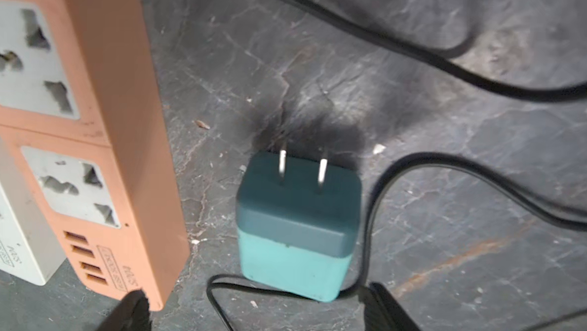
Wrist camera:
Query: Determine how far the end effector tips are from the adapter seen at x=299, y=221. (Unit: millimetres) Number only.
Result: 29
